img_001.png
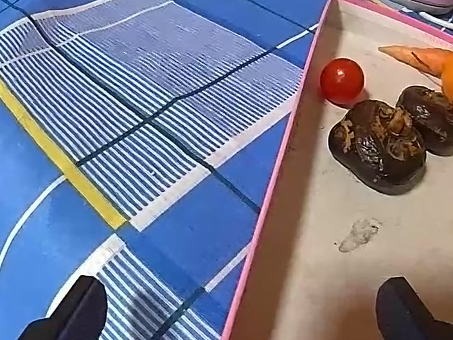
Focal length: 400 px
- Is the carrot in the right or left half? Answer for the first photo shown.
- right
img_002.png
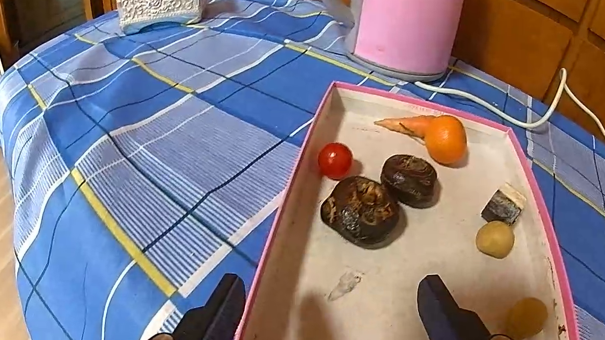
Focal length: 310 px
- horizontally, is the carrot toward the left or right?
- right
